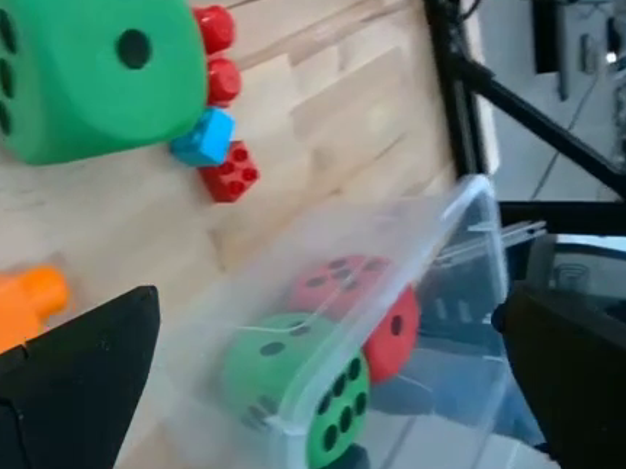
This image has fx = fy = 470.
Q1. A sideways reach starts at the green die near (89, 64) and ends at the single-stud blue block near (199, 148). Which image direction is that, left or right?
A1. right

Q2. Measuring sideways from the single-stud blue block near (199, 148), which edge of the frame, left or right, could a ruler reach in the shortest distance?
A2. left

Q3. If a pan meant to centre the green die near (89, 64) went the right way but far too far, which edge of the view would the green die near (89, 64) drift toward, left or right?
A3. right

Q4. If a banner gradually covered the image from the top down, which of the green die near (89, 64) or the single-stud blue block near (199, 148) would be hidden first?
A4. the green die

Q5. If the items were numbered upward starting from the bottom of the picture, which of the single-stud blue block near (199, 148) or the green die near (89, 64) gets the smaller number?
A5. the single-stud blue block

Q6. If an ultrasonic sensor beside the lens pinged both, which echo would return first: the single-stud blue block near (199, 148) or the green die near (89, 64)?
A6. the green die

